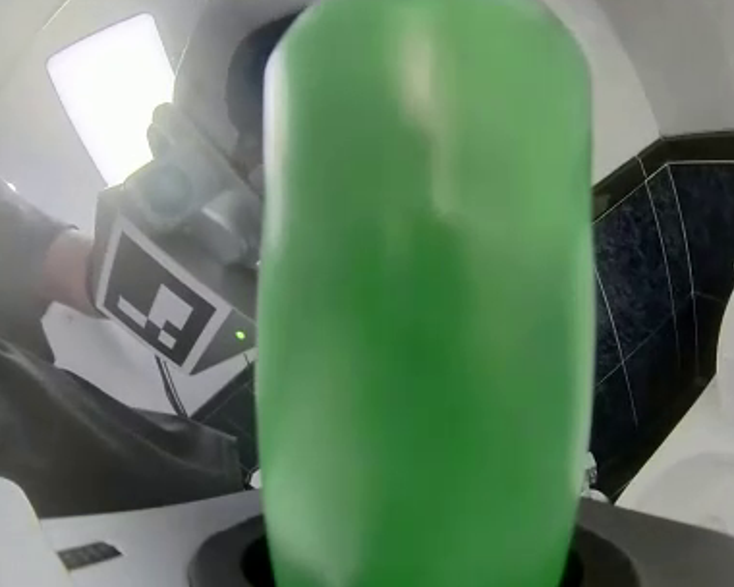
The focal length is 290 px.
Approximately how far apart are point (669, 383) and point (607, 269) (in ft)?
1.98

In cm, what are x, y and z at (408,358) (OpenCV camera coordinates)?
(0.7, 1.1, 4.7)

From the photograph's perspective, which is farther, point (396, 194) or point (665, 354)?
point (665, 354)

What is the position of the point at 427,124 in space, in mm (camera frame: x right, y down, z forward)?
(10, -32, 50)

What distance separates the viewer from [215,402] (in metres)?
1.37

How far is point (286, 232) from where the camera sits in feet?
0.18

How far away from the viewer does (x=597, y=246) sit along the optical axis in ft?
1.62

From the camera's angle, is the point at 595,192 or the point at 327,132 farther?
the point at 595,192

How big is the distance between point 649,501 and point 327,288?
76.3 centimetres

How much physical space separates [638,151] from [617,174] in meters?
0.10

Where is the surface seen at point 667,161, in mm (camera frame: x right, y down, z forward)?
(685, -339, 440)

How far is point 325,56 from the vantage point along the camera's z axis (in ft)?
0.17

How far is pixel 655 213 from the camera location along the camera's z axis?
477 millimetres

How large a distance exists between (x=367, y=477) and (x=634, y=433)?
3.920ft

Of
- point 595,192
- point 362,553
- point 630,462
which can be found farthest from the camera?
point 630,462

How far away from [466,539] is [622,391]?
0.94m

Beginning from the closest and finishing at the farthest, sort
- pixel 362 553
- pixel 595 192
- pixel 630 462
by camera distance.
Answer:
pixel 362 553, pixel 595 192, pixel 630 462

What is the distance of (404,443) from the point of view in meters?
0.04

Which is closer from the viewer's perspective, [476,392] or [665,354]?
[476,392]

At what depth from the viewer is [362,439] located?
4.6 centimetres

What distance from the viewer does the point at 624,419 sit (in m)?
0.65

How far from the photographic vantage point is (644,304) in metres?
0.54
